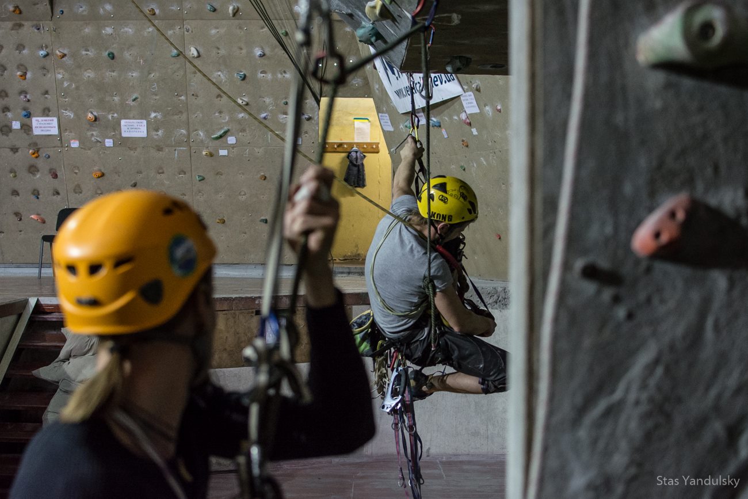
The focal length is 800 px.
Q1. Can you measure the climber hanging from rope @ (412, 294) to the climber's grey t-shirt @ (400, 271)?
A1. About 0.4 feet.

